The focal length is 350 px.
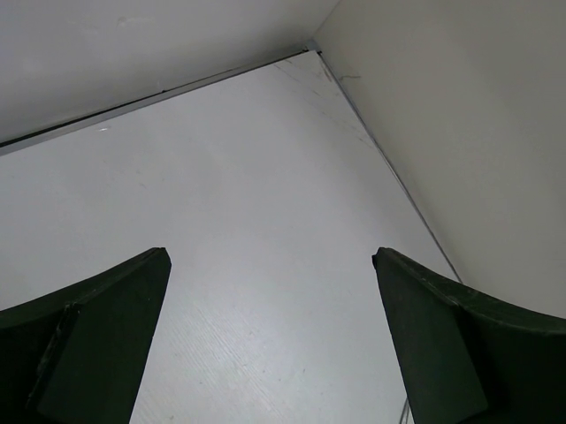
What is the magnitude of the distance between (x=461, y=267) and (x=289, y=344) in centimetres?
47.6

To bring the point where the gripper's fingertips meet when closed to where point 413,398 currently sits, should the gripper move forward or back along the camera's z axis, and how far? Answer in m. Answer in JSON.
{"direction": "back", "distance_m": 0.040}

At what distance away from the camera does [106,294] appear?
0.10m

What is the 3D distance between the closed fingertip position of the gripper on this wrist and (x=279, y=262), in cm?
35.9

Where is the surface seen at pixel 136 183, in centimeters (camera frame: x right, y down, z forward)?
(-18.2, -4.2, 42.2)

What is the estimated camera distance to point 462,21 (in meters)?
0.54

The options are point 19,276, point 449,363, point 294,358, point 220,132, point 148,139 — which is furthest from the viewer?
point 220,132

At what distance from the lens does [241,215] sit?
49.2 cm

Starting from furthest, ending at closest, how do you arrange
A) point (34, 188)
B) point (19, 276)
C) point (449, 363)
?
point (34, 188), point (19, 276), point (449, 363)

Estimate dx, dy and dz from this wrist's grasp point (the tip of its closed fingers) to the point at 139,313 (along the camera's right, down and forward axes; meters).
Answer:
(-0.045, 0.017, -0.030)

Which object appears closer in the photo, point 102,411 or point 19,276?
point 102,411

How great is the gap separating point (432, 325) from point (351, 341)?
477 mm

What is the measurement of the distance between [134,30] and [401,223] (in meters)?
0.55

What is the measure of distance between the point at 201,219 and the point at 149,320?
0.34 metres

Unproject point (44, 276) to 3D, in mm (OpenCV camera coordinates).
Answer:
(-243, 59, 346)

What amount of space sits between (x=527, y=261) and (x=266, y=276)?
516 millimetres

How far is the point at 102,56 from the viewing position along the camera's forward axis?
37.7 centimetres

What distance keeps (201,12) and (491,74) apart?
1.475 feet

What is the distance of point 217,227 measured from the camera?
0.47 metres

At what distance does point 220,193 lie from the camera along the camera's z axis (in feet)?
1.58

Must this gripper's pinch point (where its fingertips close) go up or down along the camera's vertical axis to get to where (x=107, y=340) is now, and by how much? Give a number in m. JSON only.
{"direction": "down", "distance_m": 0.019}

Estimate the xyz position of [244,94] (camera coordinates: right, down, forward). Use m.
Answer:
(-0.066, -0.198, 0.558)

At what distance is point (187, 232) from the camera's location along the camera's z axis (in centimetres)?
44.1

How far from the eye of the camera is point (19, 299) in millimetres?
330

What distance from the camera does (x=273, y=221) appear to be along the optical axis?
520 millimetres

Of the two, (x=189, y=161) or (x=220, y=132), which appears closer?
(x=189, y=161)

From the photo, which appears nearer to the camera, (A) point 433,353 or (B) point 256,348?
(A) point 433,353
